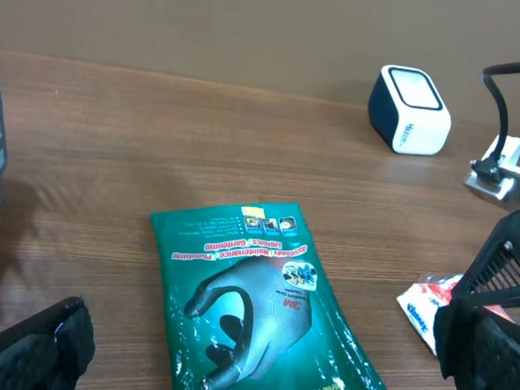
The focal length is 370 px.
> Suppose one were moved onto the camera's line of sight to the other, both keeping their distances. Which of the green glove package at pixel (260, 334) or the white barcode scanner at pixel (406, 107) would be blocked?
the white barcode scanner
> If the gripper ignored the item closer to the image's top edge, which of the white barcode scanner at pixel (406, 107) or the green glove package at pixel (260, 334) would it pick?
the green glove package
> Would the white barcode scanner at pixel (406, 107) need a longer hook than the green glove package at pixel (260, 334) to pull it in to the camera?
yes
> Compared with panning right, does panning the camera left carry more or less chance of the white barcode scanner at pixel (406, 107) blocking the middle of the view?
less
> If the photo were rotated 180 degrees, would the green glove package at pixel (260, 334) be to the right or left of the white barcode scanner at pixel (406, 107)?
right
